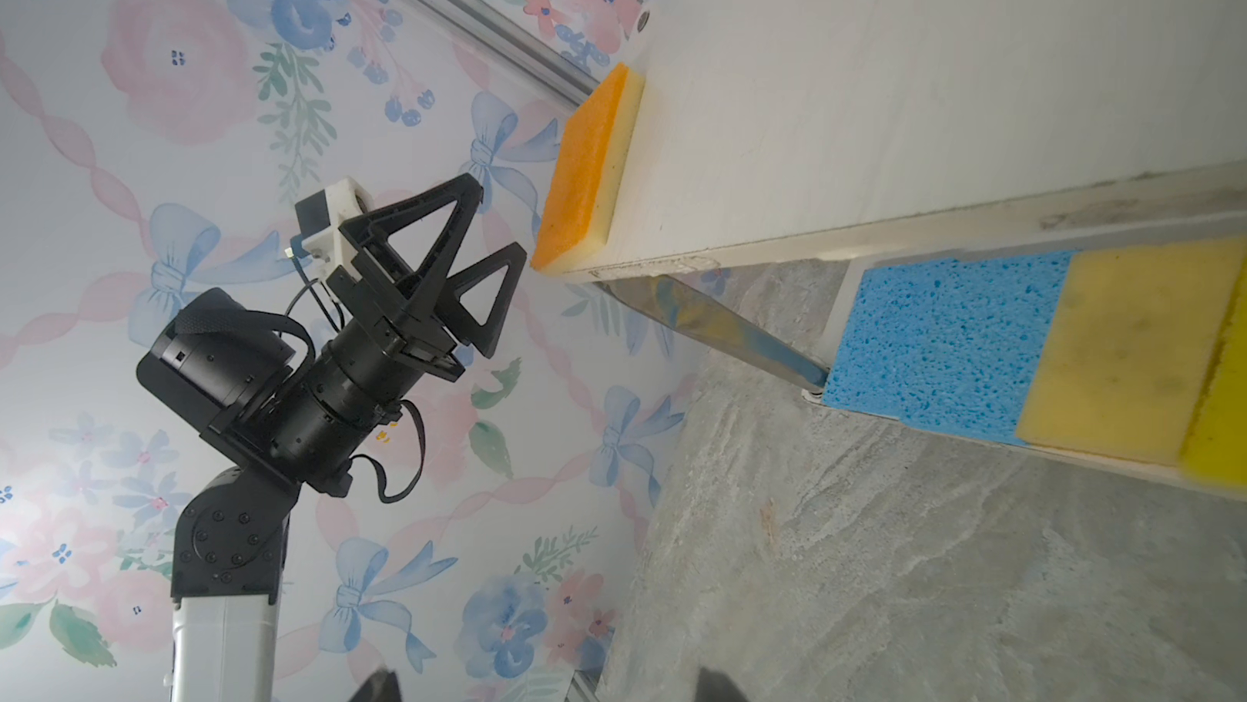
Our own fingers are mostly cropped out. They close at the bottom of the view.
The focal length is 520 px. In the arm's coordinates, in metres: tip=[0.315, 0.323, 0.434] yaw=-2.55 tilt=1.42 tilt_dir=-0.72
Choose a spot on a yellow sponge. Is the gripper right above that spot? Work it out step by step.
Yellow sponge: pixel (1141, 310)
Where the gripper would land: below the image
Error right in the image ~ 0.118 m
Error up in the image ~ 0.208 m
Image right, in the arm's axes = (cos(yaw), sin(yaw)) = (cos(-2.55), sin(-2.55)) = (-0.830, -0.558)
Image up, in the arm's axes = (-sin(yaw), cos(yaw)) = (0.558, -0.830)
Move = error right * image right + error up * image up = 0.118 * (-0.830, -0.558) + 0.208 * (0.558, -0.830) = (0.018, -0.238) m
New position = tip + move = (0.315, 0.323) + (0.018, -0.238) = (0.333, 0.085) m
Length of the move = sqrt(0.018**2 + (-0.238)**2) = 0.239 m
Lined up (within 0.02 m)? 0.239 >= 0.02, so no
